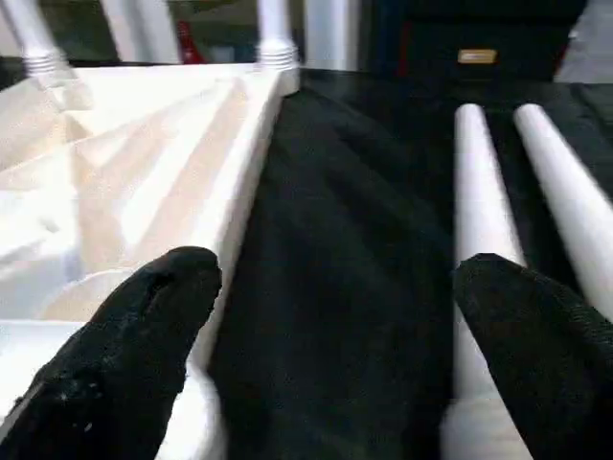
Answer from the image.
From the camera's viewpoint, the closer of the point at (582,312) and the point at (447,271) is the point at (582,312).
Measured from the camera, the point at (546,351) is 7 cm away.
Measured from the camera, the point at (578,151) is 40 cm away.
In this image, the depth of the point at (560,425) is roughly 6 cm.
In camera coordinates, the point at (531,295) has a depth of 7 cm.
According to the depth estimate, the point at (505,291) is 8 cm from the camera.
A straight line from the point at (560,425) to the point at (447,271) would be 23 cm long.
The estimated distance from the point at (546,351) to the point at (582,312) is 1 cm.
